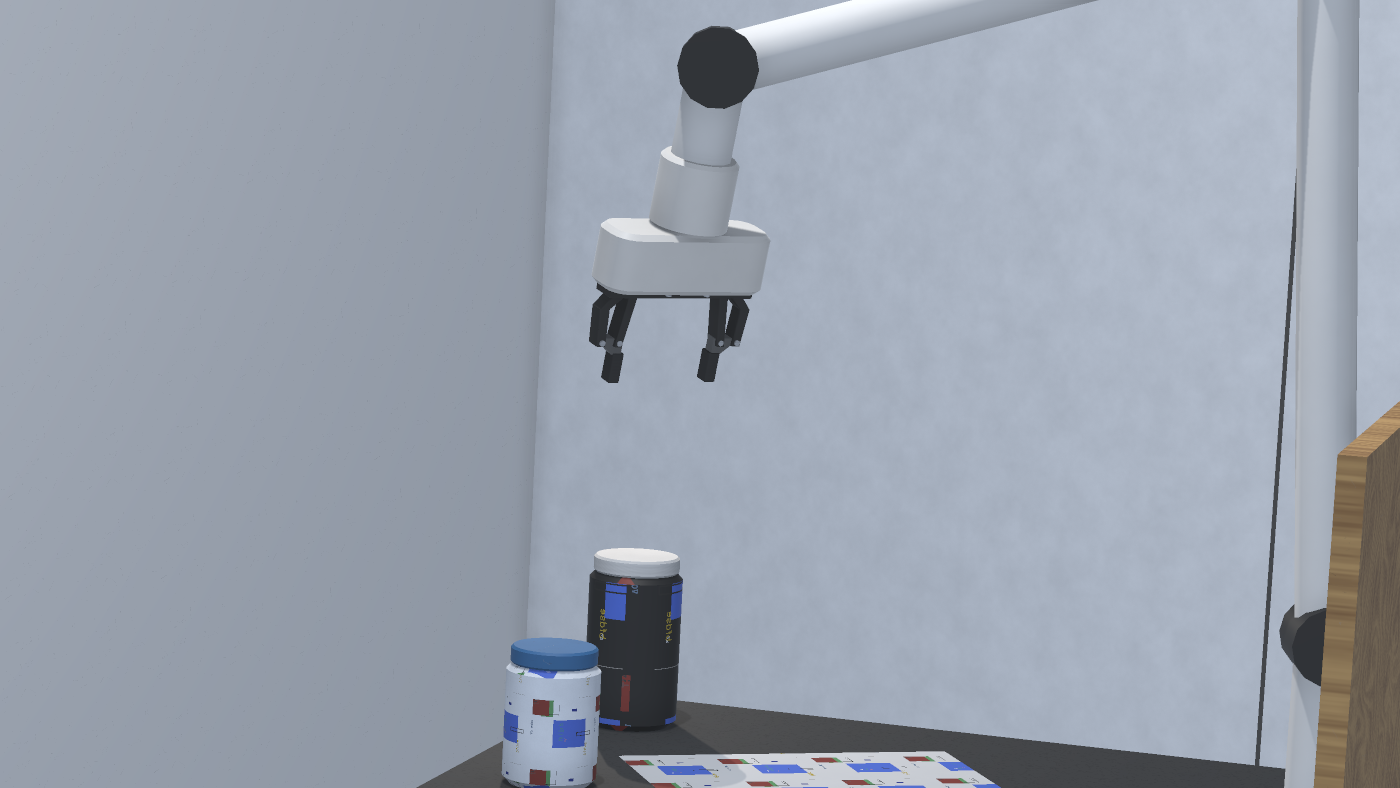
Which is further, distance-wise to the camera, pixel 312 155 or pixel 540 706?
pixel 312 155

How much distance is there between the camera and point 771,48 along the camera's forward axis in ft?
8.980

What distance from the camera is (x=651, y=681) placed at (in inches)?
127.94

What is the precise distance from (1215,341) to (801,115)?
0.870 m

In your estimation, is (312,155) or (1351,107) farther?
(312,155)

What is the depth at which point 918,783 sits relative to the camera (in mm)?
3108

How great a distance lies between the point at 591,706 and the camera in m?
3.015

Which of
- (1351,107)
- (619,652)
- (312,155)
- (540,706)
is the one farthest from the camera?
(312,155)

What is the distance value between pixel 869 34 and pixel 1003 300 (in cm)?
311.5

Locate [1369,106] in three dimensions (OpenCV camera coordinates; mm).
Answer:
(980, -421, 5395)

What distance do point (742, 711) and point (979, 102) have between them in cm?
261.7

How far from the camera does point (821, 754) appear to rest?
320.2 cm

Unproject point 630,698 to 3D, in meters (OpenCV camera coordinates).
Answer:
(-0.061, 0.268, 3.247)

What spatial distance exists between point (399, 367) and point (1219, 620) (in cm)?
148.2

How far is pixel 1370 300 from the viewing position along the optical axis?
5.413 m

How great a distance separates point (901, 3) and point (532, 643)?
2.106 ft

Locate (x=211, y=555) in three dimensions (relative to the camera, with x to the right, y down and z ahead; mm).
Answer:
(-786, 260, 5931)

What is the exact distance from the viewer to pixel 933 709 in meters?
5.972

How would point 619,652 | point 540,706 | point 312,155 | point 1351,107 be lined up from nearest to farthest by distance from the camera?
point 1351,107, point 540,706, point 619,652, point 312,155

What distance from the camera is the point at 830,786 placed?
3080 mm

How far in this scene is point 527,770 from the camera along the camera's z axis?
300.7cm

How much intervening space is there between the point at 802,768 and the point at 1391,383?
246.2 centimetres
